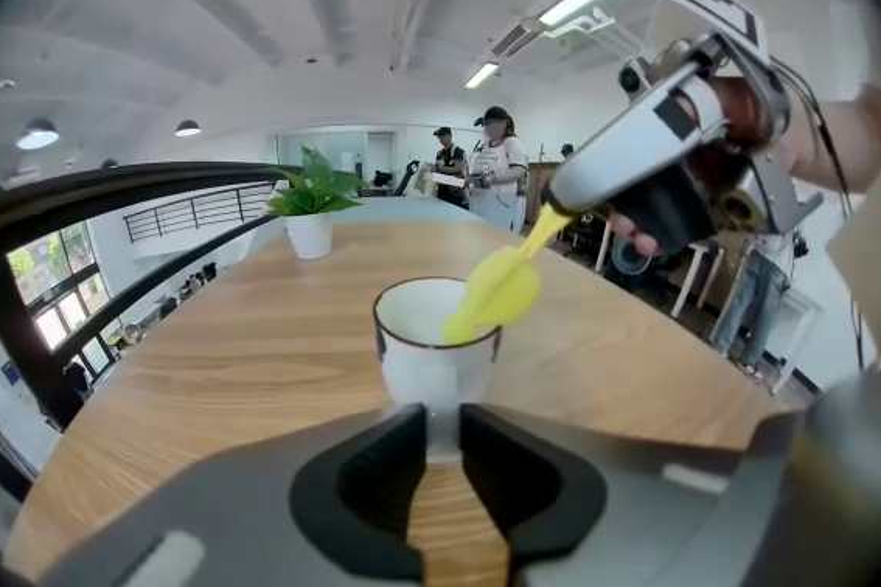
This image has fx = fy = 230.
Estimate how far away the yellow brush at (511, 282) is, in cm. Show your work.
Actual size ≈ 3.3 cm
Edge pixels: (486, 257), (532, 303)
Size in pixels = √((532 - 486)² + (303 - 257)²) = 65 px
Depth = focal length × actual size / size in pixels = 230 × 3.3 / 65 = 11.7 cm
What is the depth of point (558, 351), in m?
0.25
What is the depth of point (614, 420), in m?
0.16
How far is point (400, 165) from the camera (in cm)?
524.7
